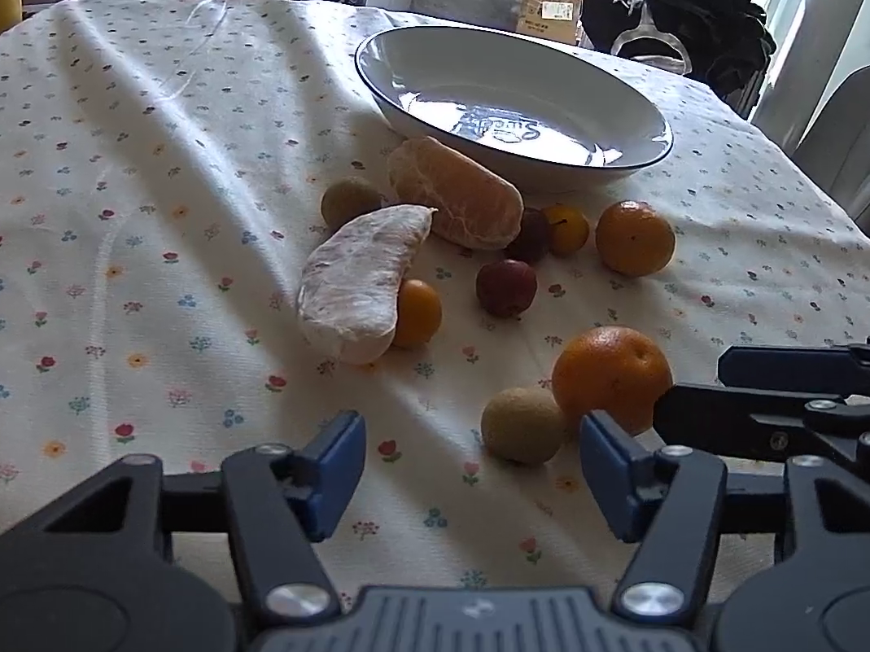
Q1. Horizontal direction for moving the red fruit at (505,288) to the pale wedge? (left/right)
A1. left

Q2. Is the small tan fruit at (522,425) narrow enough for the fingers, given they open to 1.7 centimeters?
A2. no

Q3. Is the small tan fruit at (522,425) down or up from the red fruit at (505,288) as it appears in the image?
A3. down

